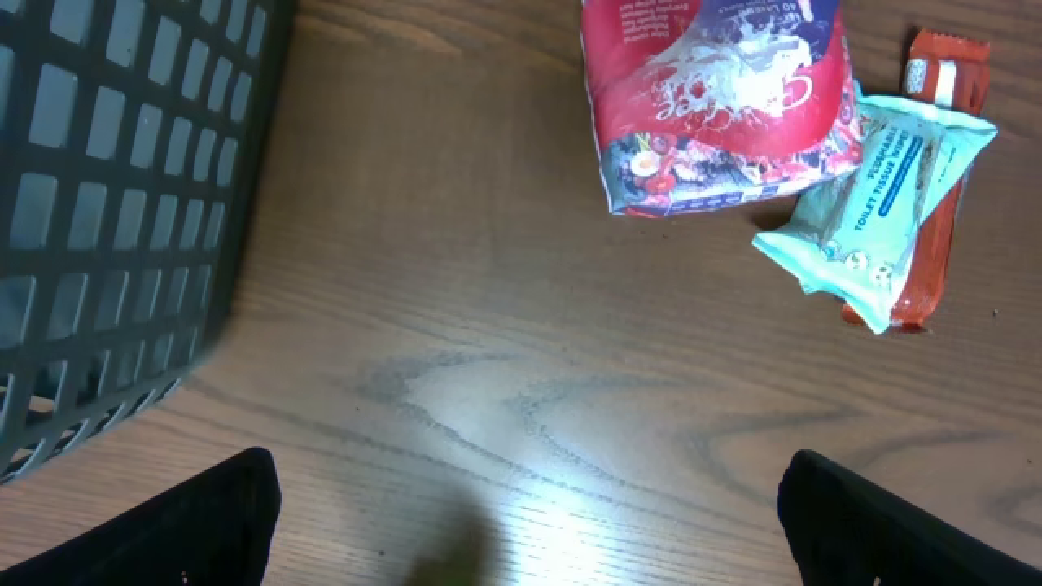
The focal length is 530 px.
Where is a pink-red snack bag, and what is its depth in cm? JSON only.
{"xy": [722, 82], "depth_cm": 26.2}
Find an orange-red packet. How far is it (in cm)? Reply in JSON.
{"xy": [946, 70], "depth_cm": 29.8}
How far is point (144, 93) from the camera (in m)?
0.214
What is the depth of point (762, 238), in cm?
30.0
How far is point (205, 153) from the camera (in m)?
0.268
